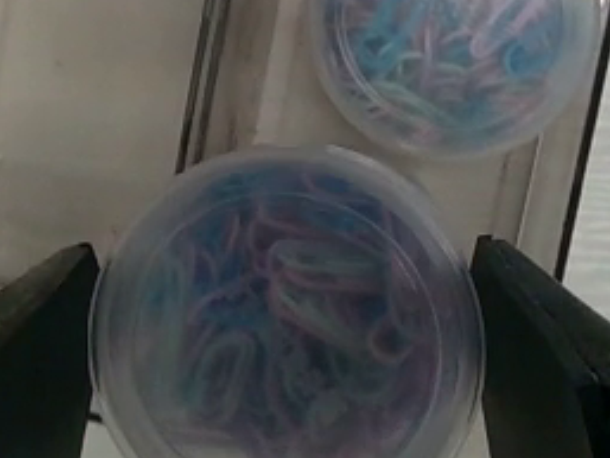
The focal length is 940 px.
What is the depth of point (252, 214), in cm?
13.8
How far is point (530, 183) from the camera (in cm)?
24.2
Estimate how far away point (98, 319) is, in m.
0.140
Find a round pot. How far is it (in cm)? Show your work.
Location: (286, 345)
Edge pixels: (91, 347), (483, 347)
Size in the image = 483 − 91 = 392 px
Physical size ≈ 5.7 cm
Depth = focal length × physical size / size in the image = 940 × 5.7 / 392 = 13.7 cm
